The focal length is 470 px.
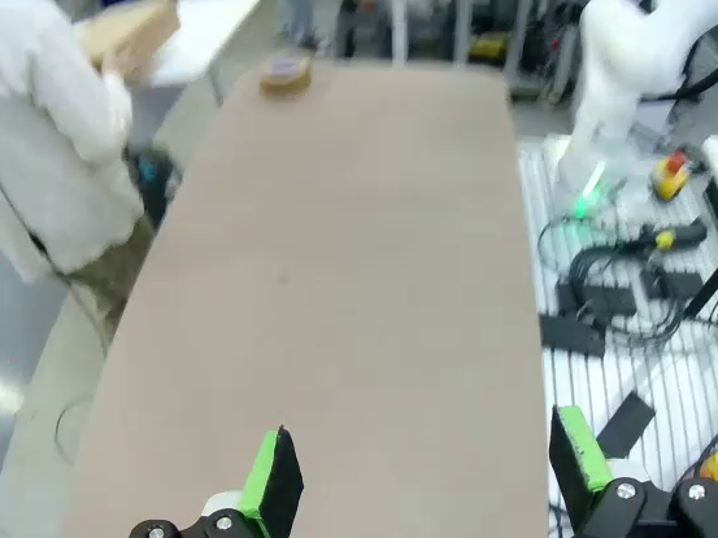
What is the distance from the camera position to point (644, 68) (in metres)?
0.60

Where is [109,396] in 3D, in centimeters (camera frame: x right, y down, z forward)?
(-34.5, 17.1, 56.9)

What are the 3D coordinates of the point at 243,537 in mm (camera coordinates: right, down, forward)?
(-24, 55, 84)

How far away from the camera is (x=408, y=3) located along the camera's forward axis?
86.66 inches

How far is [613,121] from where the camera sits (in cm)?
75.4

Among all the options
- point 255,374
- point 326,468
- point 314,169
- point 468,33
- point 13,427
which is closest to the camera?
point 326,468

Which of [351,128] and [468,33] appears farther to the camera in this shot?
[468,33]

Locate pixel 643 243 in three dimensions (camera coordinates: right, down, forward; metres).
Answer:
(0.546, -0.055, 0.791)

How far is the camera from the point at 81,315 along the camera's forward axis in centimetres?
174.7

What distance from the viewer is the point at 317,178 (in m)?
0.78

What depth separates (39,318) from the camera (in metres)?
1.75

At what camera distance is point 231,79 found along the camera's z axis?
2.56 m

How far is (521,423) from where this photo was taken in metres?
0.52

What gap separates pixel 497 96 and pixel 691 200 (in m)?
0.52

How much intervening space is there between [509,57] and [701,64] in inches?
73.71

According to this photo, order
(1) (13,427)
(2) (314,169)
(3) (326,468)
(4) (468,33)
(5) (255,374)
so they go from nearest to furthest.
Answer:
1. (3) (326,468)
2. (5) (255,374)
3. (2) (314,169)
4. (1) (13,427)
5. (4) (468,33)

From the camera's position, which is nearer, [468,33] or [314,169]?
[314,169]

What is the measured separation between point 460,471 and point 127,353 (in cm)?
47.1

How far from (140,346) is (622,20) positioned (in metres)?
0.92

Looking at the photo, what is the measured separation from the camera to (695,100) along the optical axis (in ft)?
7.75

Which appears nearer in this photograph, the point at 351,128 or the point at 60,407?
the point at 351,128

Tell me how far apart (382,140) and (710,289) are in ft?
2.01

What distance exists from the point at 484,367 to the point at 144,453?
1.456ft
